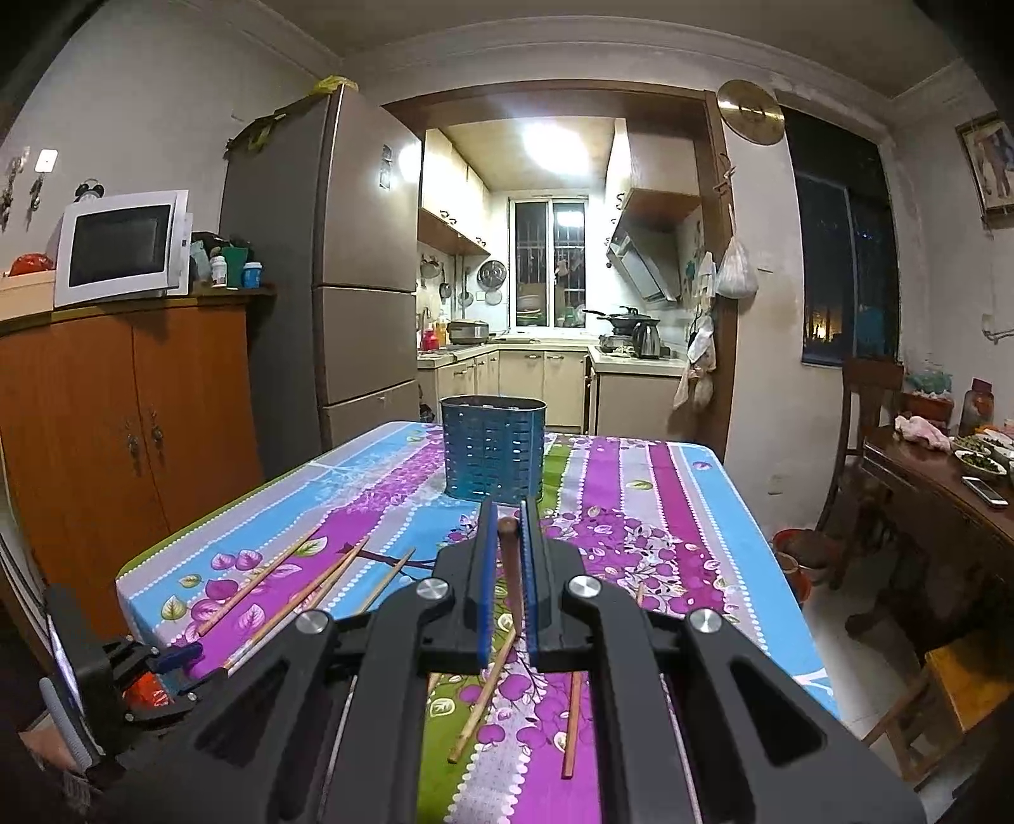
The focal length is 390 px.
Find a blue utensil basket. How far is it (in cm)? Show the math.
Location: (494, 438)
Edges: (445, 447), (542, 451)
Span in the image = sqrt((542 - 445)**2 + (451 - 447)**2) = 97 px
Physical span ~ 14.3 cm
Distance from the camera = focal length * physical span / span in the image = 390 * 14.3 / 97 = 57.5 cm
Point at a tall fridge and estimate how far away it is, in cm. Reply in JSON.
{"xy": [322, 196], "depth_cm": 91.6}
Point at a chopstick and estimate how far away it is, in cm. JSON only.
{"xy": [476, 714], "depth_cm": 22.2}
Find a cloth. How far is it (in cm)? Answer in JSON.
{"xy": [656, 513], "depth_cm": 51.7}
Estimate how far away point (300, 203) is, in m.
0.941
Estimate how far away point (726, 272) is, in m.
1.328
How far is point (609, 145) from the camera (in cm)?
228.8
